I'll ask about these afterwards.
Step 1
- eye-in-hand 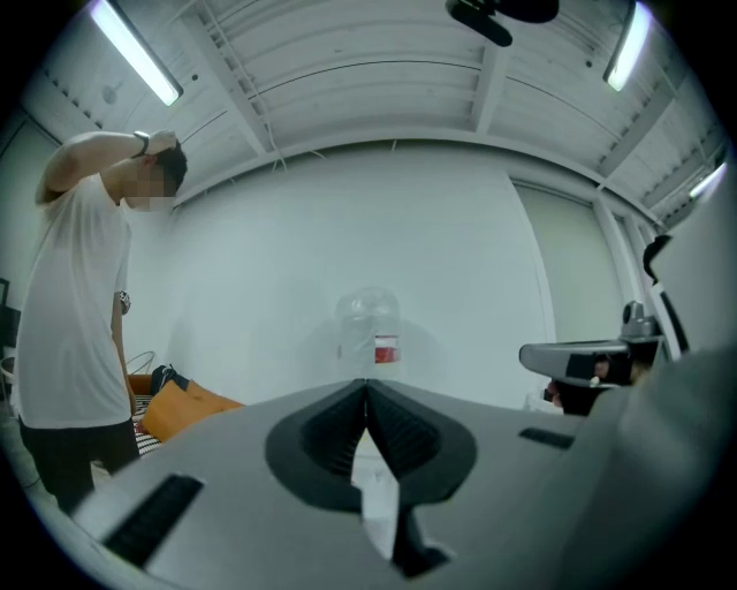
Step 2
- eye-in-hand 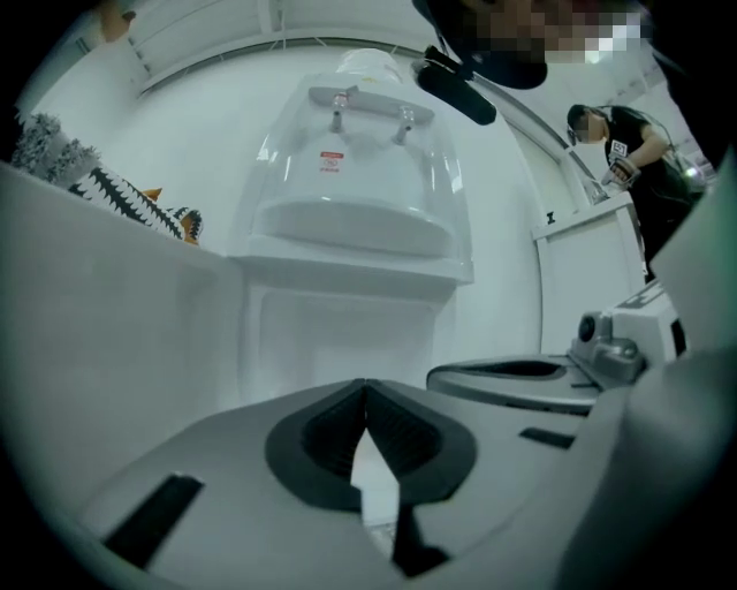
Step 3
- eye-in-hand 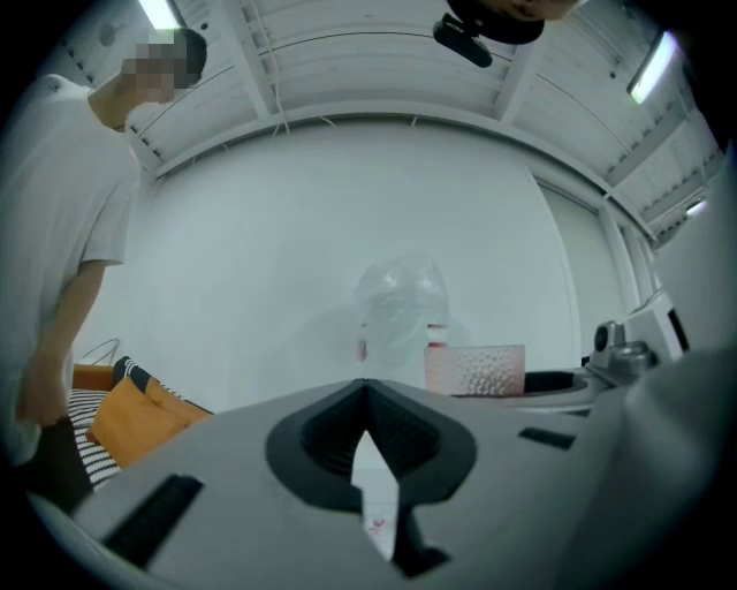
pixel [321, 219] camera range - 0.810 metres
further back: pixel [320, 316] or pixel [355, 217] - Pixel [355, 217]
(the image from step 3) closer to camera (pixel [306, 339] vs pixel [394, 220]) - Pixel [306, 339]
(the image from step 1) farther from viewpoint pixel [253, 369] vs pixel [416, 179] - Pixel [416, 179]
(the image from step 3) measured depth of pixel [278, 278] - 0.736 metres
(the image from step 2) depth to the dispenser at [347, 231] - 0.156 metres
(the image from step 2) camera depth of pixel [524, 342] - 0.529 metres
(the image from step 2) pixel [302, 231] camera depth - 0.153 metres
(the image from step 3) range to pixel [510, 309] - 0.662 metres
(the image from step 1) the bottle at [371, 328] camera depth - 0.612 metres
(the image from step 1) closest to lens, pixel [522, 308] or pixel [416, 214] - Pixel [522, 308]
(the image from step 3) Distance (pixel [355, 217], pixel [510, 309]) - 0.854 metres
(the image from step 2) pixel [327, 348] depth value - 0.351 metres
